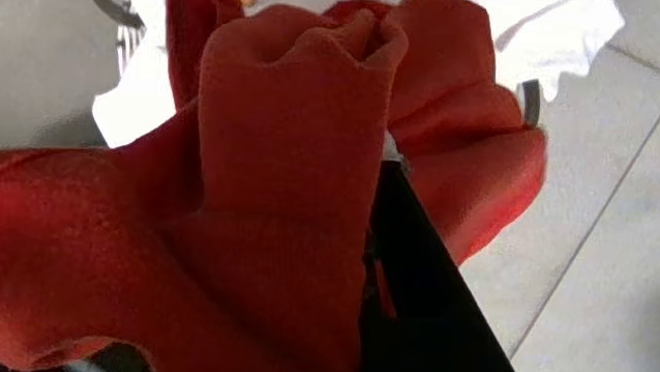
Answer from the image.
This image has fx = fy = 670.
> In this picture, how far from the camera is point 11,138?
38.7 in.
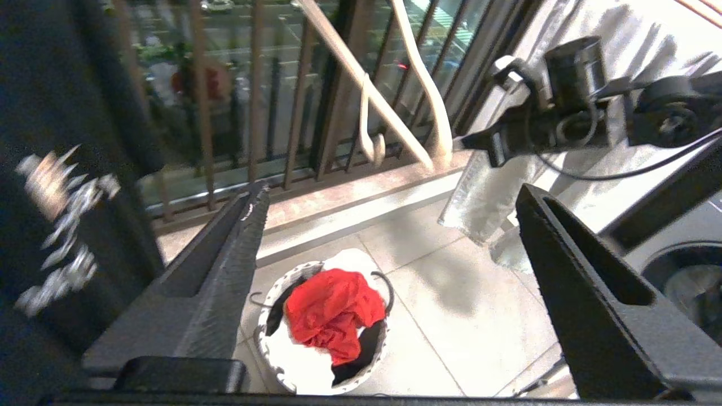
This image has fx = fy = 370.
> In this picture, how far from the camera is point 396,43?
44.8 in.
